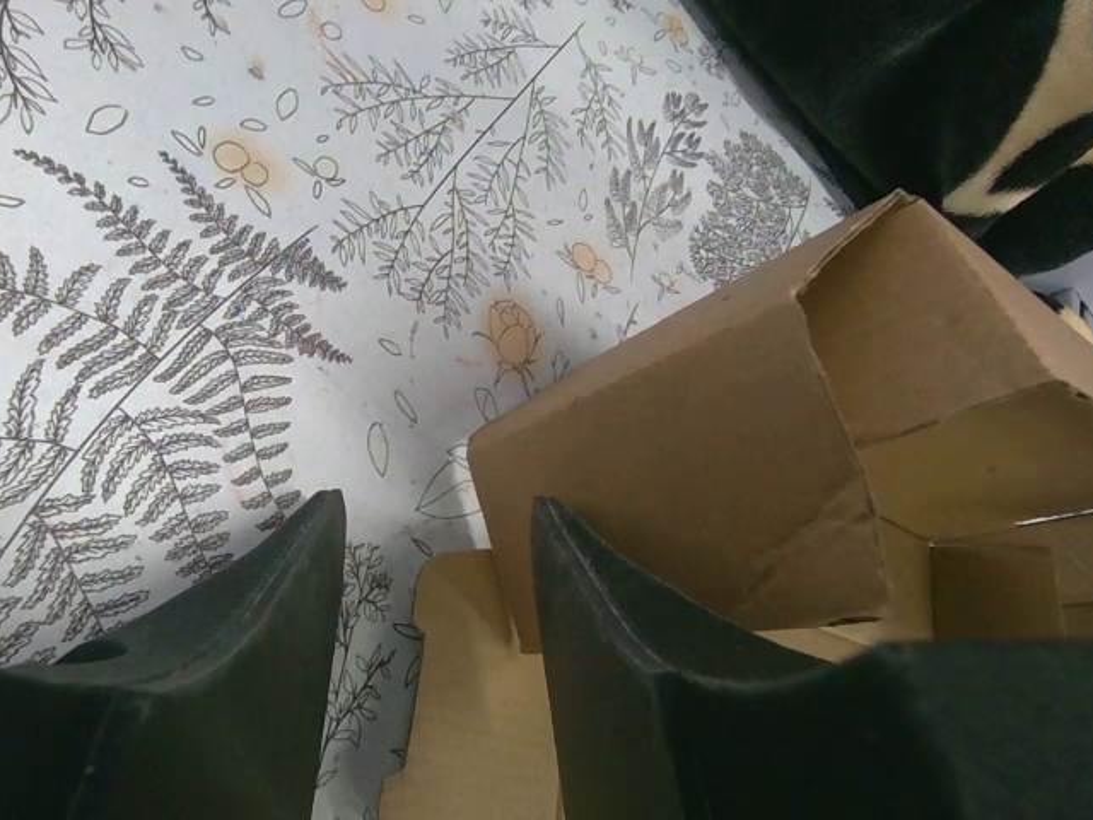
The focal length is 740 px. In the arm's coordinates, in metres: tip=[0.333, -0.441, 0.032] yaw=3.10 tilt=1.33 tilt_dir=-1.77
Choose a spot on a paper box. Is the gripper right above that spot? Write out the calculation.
Paper box: pixel (863, 410)
Spot straight below the gripper: (395, 532)
Gap right in the picture ≈ 0.049 m
Gap up in the picture ≈ 0.010 m
Picture right, in the arm's axes = (cos(yaw), sin(yaw)) = (cos(3.10), sin(3.10)) = (-0.999, 0.042)
Picture up, in the arm's axes = (-sin(yaw), cos(yaw)) = (-0.042, -0.999)
Move = gap right × picture right + gap up × picture up = 0.049 × (-0.999, 0.042) + 0.010 × (-0.042, -0.999) = (-0.049, -0.008) m
Goal = tip + move = (0.333, -0.441) + (-0.049, -0.008) = (0.284, -0.449) m
Length of the move = √((-0.049)² + (-0.008)²) = 0.050 m
Lined up (within 0.02 m)? 0.050 ≥ 0.02, so no
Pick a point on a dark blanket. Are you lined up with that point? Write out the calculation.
Dark blanket: pixel (989, 103)
Spot straight below the gripper: (395, 532)
Gap right in the picture ≈ 0.214 m
Gap up in the picture ≈ 0.184 m
Picture right, in the arm's axes = (cos(yaw), sin(yaw)) = (cos(3.10), sin(3.10)) = (-0.999, 0.042)
Picture up, in the arm's axes = (-sin(yaw), cos(yaw)) = (-0.042, -0.999)
Move = gap right × picture right + gap up × picture up = 0.214 × (-0.999, 0.042) + 0.184 × (-0.042, -0.999) = (-0.222, -0.175) m
Goal = tip + move = (0.333, -0.441) + (-0.222, -0.175) = (0.111, -0.616) m
Length of the move = √((-0.222)² + (-0.175)²) = 0.283 m
Lined up (within 0.02 m)? 0.283 ≥ 0.02, so no
